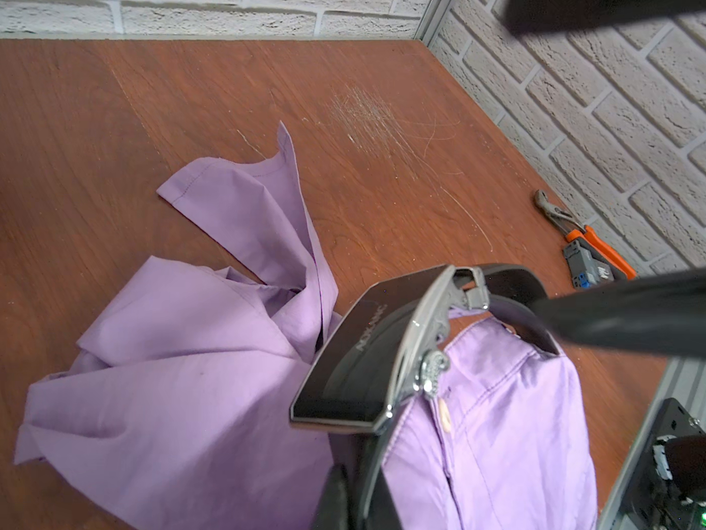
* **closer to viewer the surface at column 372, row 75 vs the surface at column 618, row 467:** surface at column 618, row 467
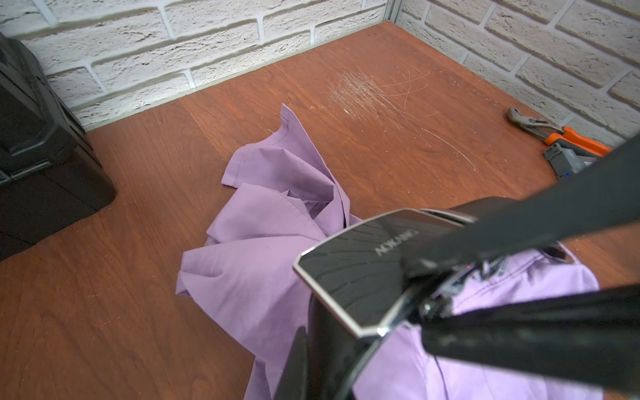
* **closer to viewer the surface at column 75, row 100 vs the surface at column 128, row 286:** surface at column 128, row 286
